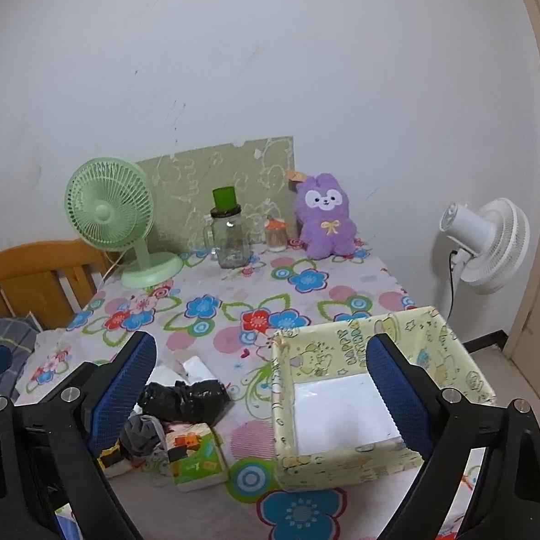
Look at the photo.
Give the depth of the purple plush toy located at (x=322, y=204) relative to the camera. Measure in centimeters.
64.4 centimeters

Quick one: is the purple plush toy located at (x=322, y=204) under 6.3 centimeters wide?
no

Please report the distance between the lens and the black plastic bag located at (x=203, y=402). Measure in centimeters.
27.8 centimeters

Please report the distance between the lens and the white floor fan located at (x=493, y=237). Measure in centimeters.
56.9 centimeters

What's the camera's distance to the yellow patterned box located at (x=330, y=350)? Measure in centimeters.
29.9 centimeters

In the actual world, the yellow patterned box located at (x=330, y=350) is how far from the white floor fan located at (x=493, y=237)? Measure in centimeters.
63.1 centimeters

